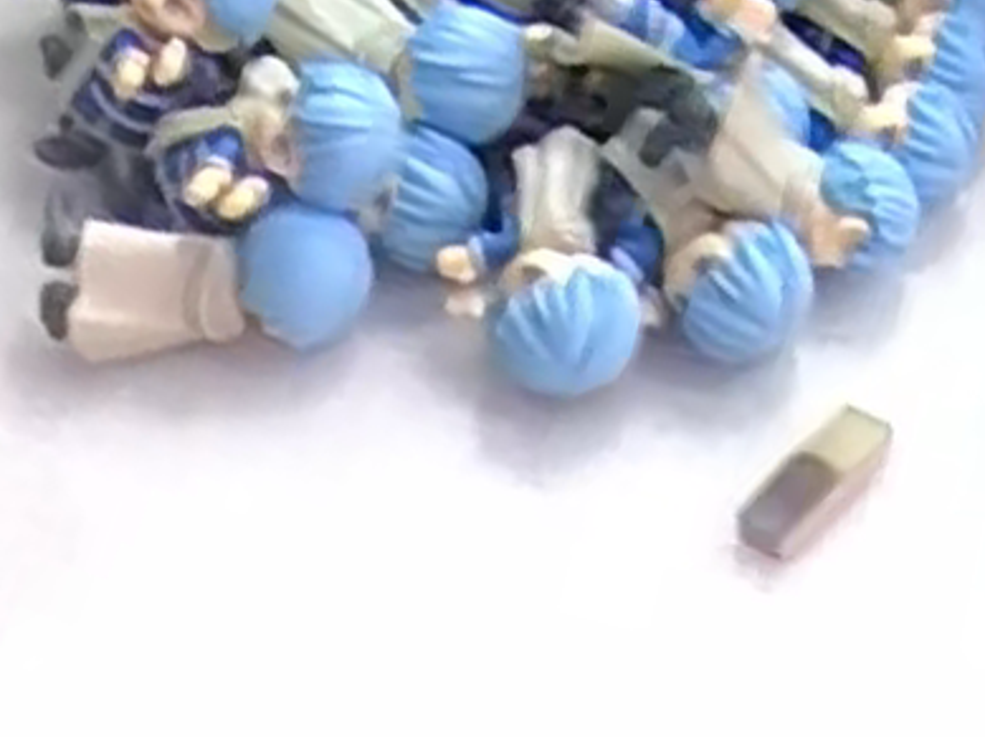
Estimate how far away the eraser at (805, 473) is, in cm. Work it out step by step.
Opposite edges: (750, 548), (880, 418)
Physical span ≈ 3.4 cm
Apparent span = sqrt((880 - 750)^2 + (548 - 418)^2) = 184 px
Focal length ≈ 1930 px
Depth = focal length * physical span / apparent span = 1930 * 3.4 / 184 = 35.7 cm
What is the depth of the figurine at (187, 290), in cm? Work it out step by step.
Opposite edges: (43, 284), (372, 290)
Physical span ≈ 6.4 cm
Apparent span = sqrt((372 - 43)^2 + (290 - 284)^2) = 329 px
Depth = focal length * physical span / apparent span = 1930 * 6.4 / 329 = 37.5 cm
